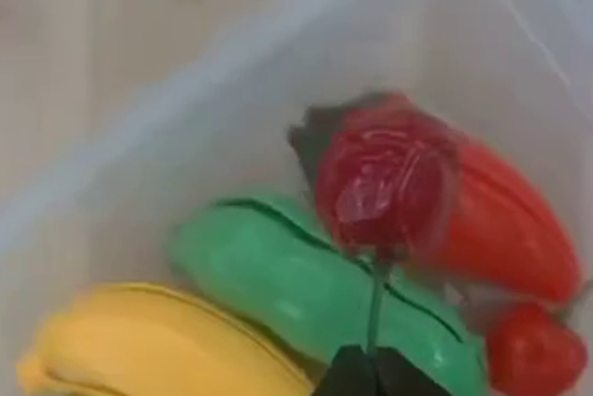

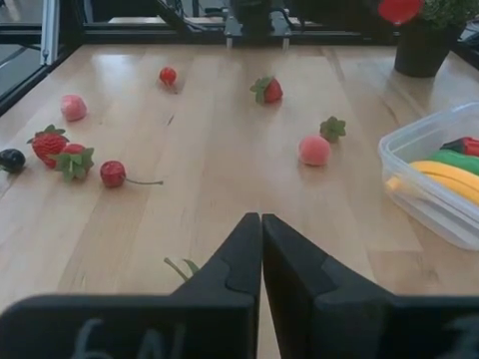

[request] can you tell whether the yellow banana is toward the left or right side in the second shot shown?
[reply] right
